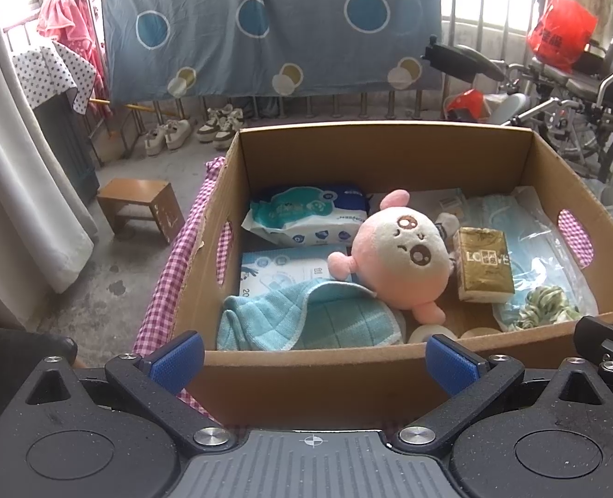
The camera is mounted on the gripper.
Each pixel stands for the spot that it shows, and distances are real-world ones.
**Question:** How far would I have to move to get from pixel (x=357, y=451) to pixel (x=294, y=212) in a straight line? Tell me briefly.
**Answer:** Approximately 320 millimetres.

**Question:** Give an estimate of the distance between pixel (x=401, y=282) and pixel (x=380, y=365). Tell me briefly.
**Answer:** Around 120 millimetres, point to point.

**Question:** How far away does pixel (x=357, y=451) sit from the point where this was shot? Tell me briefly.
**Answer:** 49 millimetres or so.

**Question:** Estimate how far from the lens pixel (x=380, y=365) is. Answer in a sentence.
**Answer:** It's 167 millimetres away.

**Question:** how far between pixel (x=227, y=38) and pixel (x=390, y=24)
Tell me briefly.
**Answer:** roughly 760 millimetres

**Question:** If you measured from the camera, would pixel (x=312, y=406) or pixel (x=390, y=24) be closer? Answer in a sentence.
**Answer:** Pixel (x=312, y=406) is in front.

